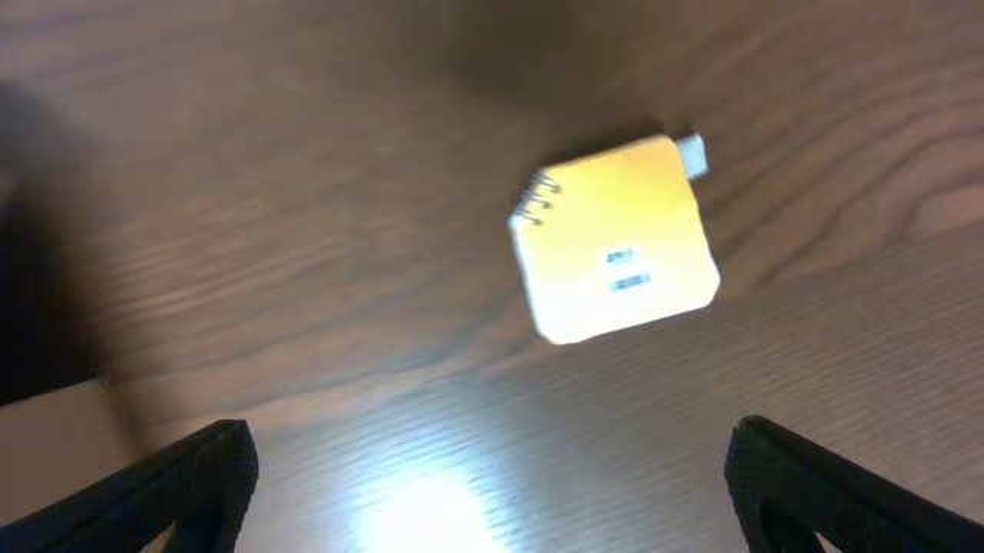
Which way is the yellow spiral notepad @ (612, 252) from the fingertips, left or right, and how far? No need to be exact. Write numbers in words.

Six centimetres right

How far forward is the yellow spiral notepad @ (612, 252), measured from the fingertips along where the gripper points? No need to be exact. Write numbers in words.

Fourteen centimetres

